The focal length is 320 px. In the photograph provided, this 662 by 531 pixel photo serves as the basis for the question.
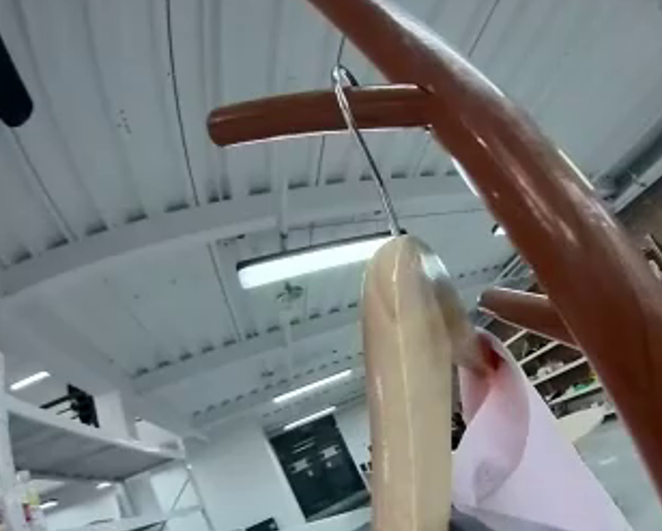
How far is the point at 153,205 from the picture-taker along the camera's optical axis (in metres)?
1.82

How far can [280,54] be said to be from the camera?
4.663 ft

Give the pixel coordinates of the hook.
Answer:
[364, 160]

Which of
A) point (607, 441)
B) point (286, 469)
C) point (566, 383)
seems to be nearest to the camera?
point (607, 441)

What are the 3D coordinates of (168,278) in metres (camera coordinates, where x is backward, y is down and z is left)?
(-2.311, 0.059, 1.132)

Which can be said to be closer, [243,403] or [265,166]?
[265,166]

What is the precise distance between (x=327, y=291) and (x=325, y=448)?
3049 millimetres

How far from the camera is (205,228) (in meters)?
1.87

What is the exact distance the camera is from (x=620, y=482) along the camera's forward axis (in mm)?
1592

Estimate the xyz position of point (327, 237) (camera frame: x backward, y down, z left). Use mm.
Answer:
(-2594, -215, 28)

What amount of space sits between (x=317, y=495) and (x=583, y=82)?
6.02 m

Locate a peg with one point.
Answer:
(314, 117)

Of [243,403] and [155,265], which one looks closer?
[155,265]

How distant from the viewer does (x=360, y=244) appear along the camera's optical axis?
2.19 m

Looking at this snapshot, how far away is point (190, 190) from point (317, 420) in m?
4.34

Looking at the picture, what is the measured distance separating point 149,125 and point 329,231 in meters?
1.40

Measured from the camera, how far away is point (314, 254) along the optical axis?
83.05 inches

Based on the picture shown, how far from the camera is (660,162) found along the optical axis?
2.42 metres

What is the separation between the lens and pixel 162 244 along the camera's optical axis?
5.910ft

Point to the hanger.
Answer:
(400, 495)
